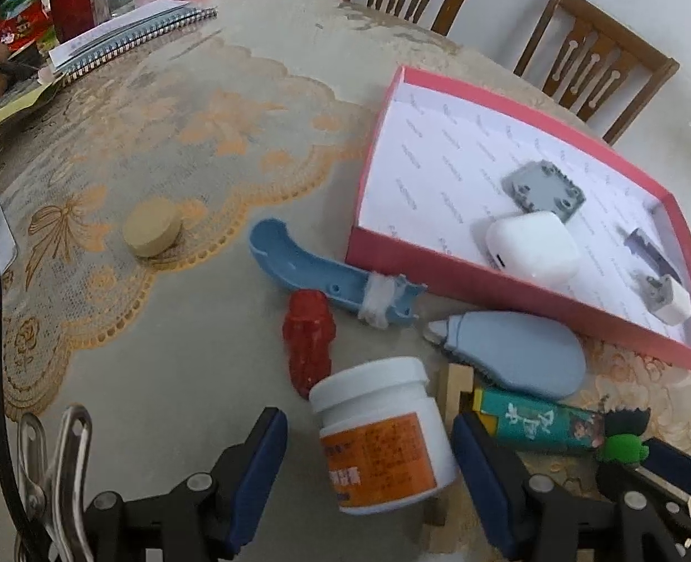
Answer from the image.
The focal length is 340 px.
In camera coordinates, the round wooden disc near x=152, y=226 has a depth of 147 millimeters.
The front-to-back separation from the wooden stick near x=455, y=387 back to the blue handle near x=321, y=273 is 20 millimeters.
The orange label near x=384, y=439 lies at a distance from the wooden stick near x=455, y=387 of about 51 millimeters.
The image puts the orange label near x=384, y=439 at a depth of 86 millimeters.
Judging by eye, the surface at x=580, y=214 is 204 millimeters from the camera.
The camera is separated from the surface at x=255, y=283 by 151 millimeters.
